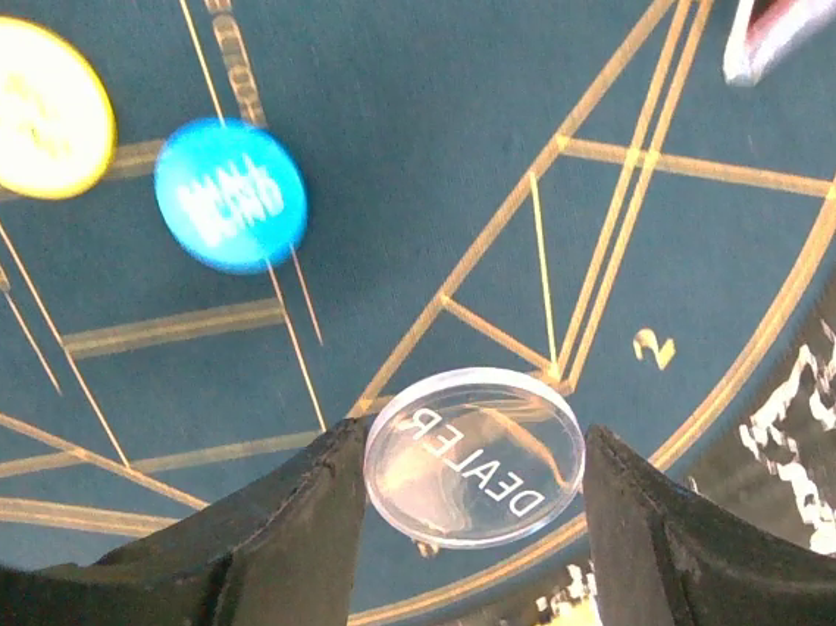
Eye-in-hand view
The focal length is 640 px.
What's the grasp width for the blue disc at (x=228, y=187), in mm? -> ~50 millimeters
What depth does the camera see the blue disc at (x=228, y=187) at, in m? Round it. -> ~0.22 meters
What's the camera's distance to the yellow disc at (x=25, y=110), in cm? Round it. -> ~20 centimeters
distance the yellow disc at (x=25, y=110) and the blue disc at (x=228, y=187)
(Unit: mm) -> ~64 millimeters
